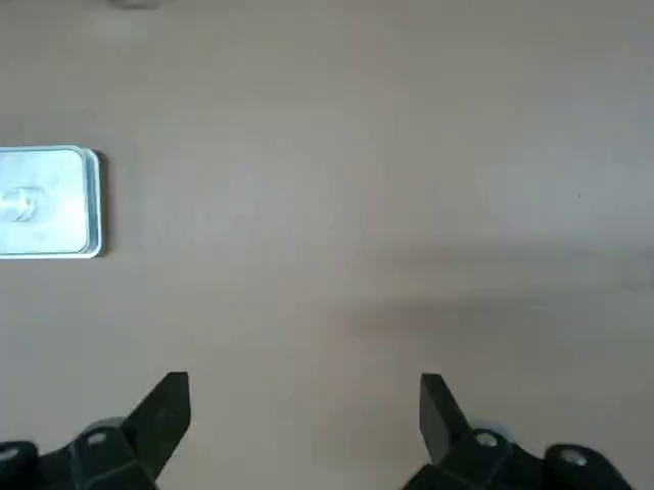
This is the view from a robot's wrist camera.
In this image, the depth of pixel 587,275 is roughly 52.2 cm.
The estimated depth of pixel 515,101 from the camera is 51.3 cm.
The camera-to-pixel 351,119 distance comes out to 52.1 cm.
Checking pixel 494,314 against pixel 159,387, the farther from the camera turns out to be pixel 494,314.
